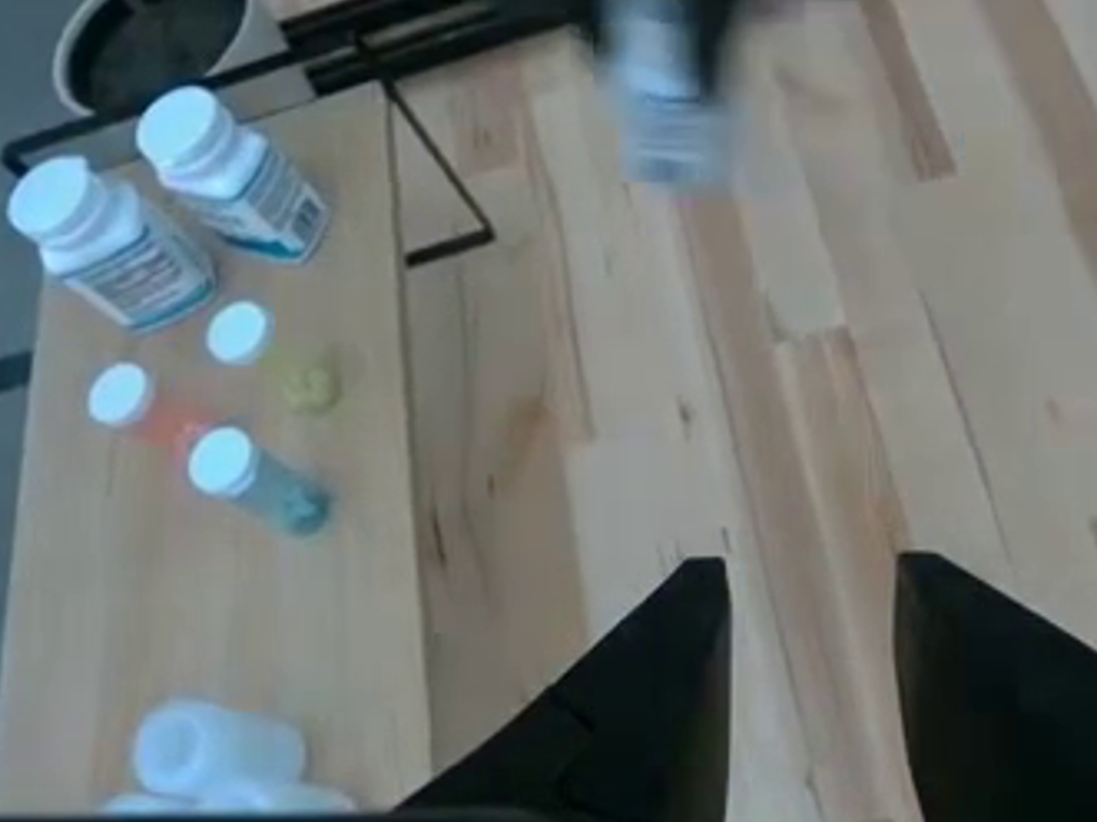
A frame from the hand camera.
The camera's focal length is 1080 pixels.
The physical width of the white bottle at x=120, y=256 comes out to 5.1cm.
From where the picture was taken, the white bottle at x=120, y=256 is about 48.2cm away.
